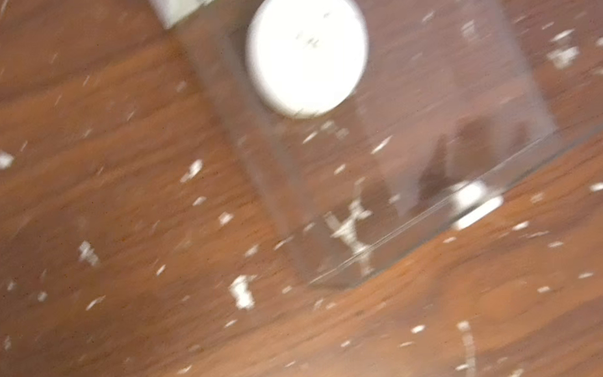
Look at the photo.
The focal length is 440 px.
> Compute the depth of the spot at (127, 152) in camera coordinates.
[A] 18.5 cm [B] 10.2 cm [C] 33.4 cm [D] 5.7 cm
A
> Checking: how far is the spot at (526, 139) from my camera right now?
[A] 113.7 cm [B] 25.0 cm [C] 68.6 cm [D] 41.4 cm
B
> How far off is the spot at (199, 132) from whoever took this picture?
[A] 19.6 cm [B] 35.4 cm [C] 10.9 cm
A
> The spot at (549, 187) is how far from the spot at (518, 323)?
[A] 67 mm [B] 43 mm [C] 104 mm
A
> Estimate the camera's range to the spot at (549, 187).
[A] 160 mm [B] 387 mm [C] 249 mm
C
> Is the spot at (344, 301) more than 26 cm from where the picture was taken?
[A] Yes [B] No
B
